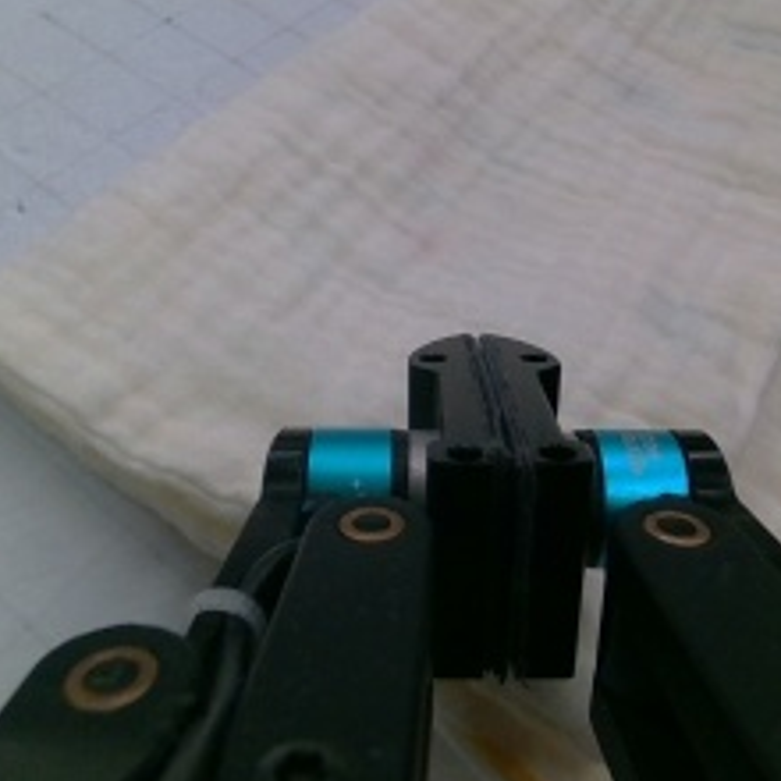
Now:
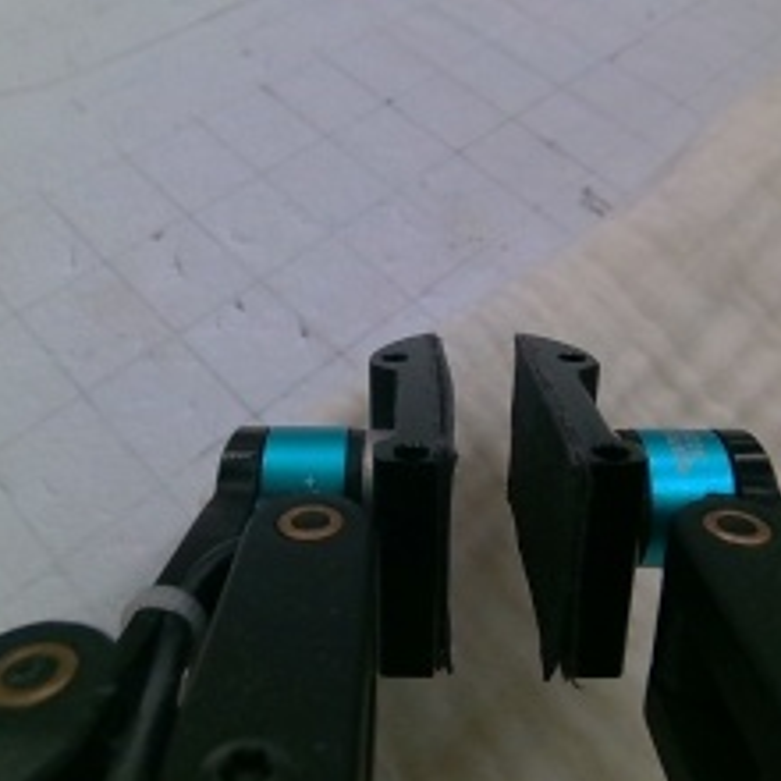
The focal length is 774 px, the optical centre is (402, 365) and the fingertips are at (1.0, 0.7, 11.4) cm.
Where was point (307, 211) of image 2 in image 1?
[86, 121]
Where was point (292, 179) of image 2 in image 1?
[73, 95]
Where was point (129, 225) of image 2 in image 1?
out of view
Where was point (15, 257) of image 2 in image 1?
out of view
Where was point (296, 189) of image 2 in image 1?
[76, 104]
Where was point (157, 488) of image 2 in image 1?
out of view
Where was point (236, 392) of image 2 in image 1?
[18, 282]
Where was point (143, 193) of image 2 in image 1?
out of view
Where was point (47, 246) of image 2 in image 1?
out of view
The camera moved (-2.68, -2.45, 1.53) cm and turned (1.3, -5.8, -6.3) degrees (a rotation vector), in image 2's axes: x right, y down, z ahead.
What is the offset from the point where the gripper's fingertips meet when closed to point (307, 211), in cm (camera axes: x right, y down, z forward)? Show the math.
Match in image 1: (86, 121)
Lens distortion: small
Without the rotation = (86, 121) rotated by (-1.3, 5.8, 6.3) degrees = (202, 120)
Disparity in x = 202 - 307 = -105 px
Pixels from centre = 202 - 402 = -200 px
Depth = (focal length * move right - pixels from centre * move ahead) / disparity = (774 * (-2.68) - (-200) * 1.53) / (-105) = (-2074.32 - (-306)) / (-105) = -1768.32 / (-105) = 16.8 cm
Right of the camera = (x - centre x) * depth / focal length = (307 - 402) * 16.8 / 774 = -2.1 cm
Down from the camera = (y - centre y) * depth / focal length = (211 - 365) * 16.8 / 774 = -3.3 cm
Offset = (right, down, depth) - fingertips = (-2.1, -3.3, 16.8) - (1.0, 0.7, 11.4) = (-3.1, -4.0, 5.4) cm
Between the fingers? no
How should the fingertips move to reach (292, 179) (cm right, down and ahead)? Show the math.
Match in image 1: (73, 95)
Lens distortion: small
Without the rotation = (73, 95) rotated by (-1.3, 5.8, 6.3) degrees = (193, 95)
Disparity in x = 193 - 292 = -99 px
Pixels from centre = 193 - 402 = -209 px
Depth = (focal length * move right - pixels from centre * move ahead) / disparity = (774 * (-2.68) - (-209) * 1.53) / (-99) = (-2074.32 - (-319.77)) / (-99) = -1754.55 / (-99) = 17.7 cm
Right of the camera = (x - centre x) * depth / focal length = (292 - 402) * 17.7 / 774 = -2.5 cm
Down from the camera = (y - centre y) * depth / focal length = (179 - 365) * 17.7 / 774 = -4.3 cm
Offset = (right, down, depth) - fingertips = (-2.5, -4.3, 17.7) - (1.0, 0.7, 11.4) = (-3.5, -5.0, 6.3) cm
Between the fingers? no
